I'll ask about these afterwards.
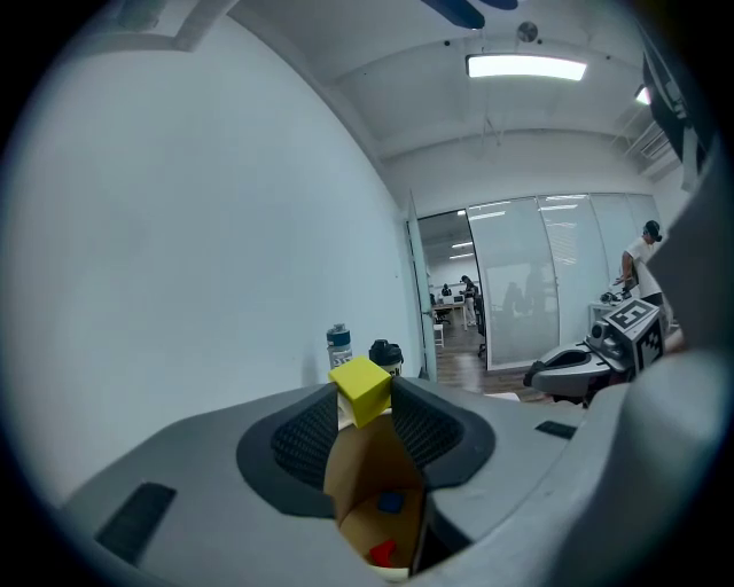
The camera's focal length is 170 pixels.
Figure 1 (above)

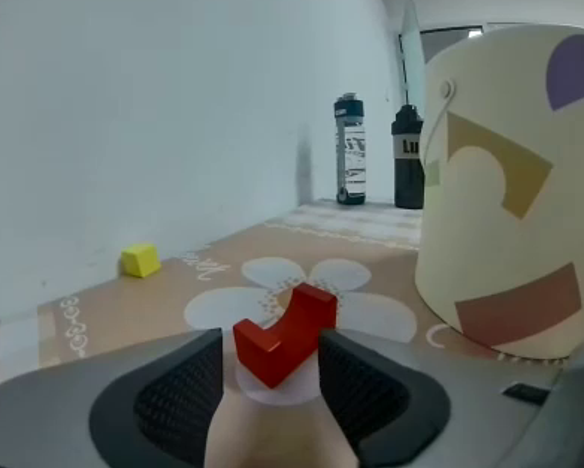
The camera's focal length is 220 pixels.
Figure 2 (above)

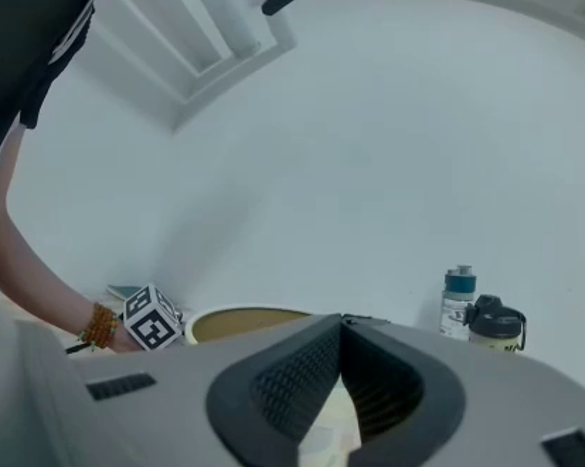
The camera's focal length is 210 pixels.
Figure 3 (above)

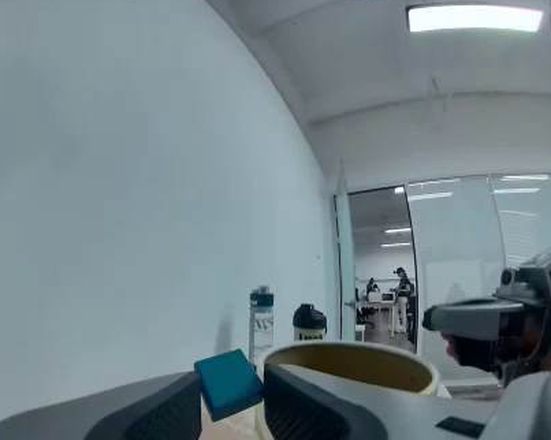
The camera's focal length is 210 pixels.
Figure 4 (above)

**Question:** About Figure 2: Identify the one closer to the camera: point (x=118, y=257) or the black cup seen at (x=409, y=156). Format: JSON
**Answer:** {"answer": "point (x=118, y=257)"}

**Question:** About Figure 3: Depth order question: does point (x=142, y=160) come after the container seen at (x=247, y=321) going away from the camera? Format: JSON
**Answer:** {"answer": true}

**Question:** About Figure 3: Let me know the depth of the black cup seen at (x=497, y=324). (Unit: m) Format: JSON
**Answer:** {"answer_m": 0.22}

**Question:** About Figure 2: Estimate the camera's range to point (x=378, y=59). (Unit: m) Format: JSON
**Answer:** {"answer_m": 1.18}

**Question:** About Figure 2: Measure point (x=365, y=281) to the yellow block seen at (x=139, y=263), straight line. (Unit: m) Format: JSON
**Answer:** {"answer_m": 0.24}

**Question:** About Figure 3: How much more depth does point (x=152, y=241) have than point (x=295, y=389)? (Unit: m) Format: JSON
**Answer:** {"answer_m": 0.77}

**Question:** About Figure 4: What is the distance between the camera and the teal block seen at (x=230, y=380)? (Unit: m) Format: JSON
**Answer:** {"answer_m": 0.09}

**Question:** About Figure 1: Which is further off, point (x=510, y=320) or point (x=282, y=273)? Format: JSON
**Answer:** {"answer": "point (x=510, y=320)"}

